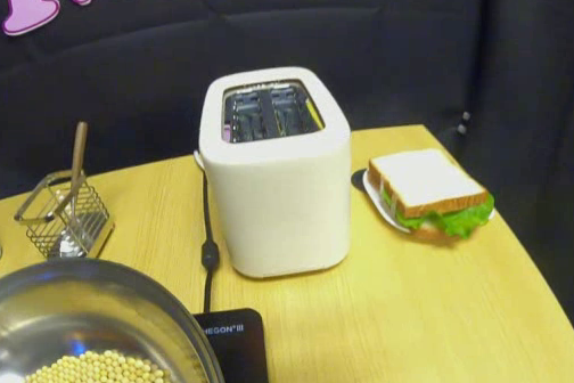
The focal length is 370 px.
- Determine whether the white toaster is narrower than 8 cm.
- No
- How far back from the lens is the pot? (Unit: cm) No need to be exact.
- About 25 cm
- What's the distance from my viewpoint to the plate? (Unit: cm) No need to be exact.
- About 41 cm
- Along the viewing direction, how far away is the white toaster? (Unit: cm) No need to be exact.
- About 27 cm
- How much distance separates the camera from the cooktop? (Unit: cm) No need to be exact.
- About 27 cm
